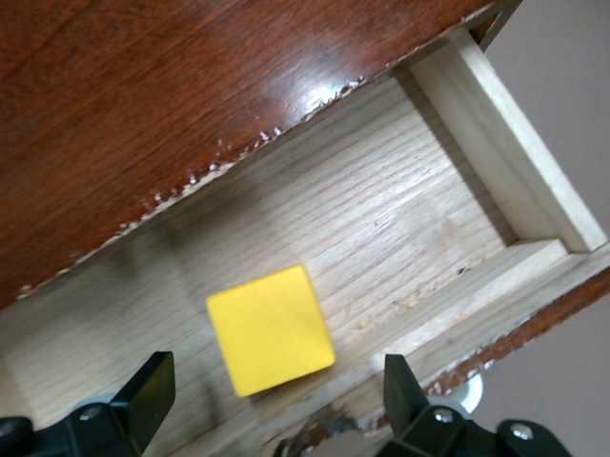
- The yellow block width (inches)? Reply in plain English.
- The real width of the yellow block is roughly 1.9 inches.
